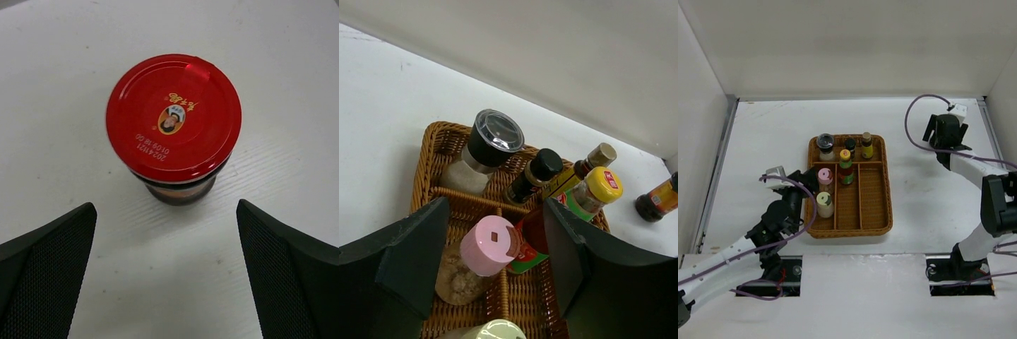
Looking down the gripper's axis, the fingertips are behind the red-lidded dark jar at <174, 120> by 2 cm.
